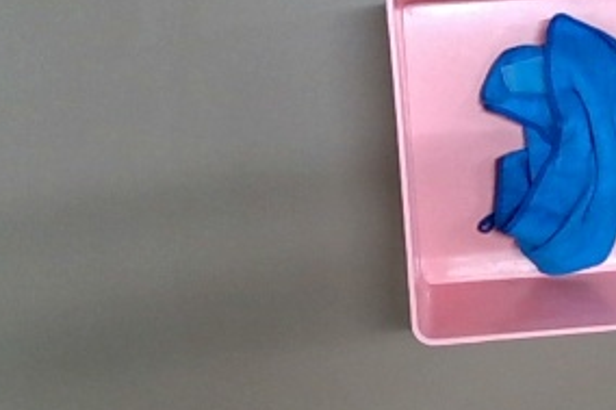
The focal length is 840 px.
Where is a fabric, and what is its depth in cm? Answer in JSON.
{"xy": [565, 165], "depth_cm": 61.1}
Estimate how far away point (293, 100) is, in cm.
63.6
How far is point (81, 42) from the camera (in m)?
0.630
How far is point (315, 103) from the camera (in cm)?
63.6
